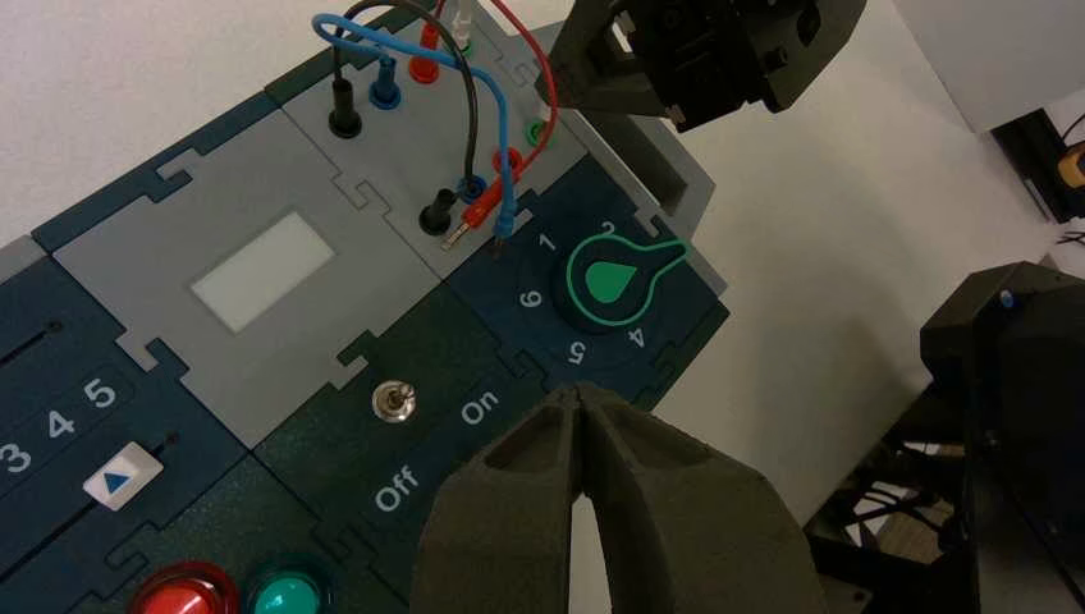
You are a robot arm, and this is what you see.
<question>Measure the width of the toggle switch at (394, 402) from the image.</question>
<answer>0.7 in</answer>
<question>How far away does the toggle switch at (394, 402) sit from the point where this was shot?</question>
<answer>8.8 in</answer>
